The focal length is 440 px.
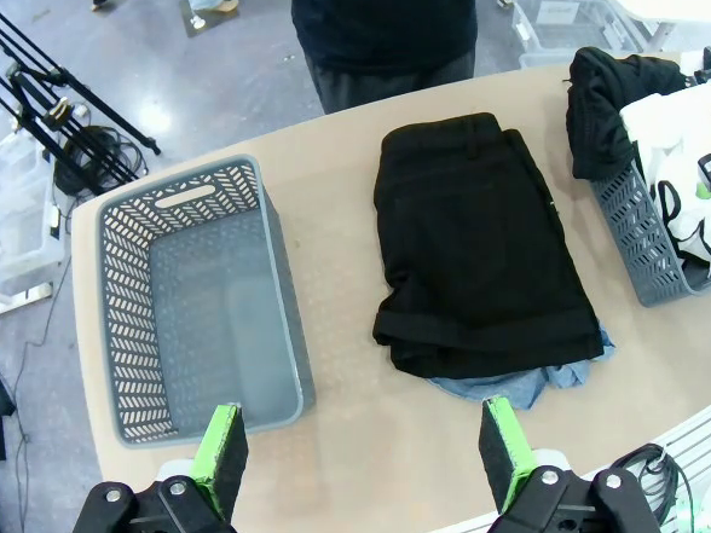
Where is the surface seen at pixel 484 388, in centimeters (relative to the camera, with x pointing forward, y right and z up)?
(47.9, 14.9, -14.1)

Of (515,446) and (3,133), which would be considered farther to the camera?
(3,133)

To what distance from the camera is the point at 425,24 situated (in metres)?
0.654

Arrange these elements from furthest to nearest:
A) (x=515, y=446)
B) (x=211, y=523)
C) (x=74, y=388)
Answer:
(x=74, y=388) > (x=515, y=446) > (x=211, y=523)

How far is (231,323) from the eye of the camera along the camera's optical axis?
554 millimetres

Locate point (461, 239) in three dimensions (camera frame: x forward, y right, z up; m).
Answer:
(0.493, 0.122, 0.031)

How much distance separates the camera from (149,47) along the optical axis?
1.884 m

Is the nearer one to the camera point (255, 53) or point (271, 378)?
point (271, 378)

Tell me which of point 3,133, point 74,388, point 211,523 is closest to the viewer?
point 211,523

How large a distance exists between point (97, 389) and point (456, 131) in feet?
2.041

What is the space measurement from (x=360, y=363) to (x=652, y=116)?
493mm

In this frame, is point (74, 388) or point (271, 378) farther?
point (74, 388)

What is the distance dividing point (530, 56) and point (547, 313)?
1454 millimetres

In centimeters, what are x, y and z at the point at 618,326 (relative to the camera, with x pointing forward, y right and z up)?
(51.0, 35.3, -8.0)

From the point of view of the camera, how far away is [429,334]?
0.455 m

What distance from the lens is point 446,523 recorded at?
1.527ft

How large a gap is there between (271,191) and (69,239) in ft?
4.873

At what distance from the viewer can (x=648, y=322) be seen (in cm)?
50.6

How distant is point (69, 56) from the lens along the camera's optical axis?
1962 millimetres

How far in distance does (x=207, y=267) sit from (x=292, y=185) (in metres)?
0.165

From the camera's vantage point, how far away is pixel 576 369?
1.496 ft

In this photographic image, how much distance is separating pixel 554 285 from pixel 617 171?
0.553ft

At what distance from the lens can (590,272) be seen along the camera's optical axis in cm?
53.3
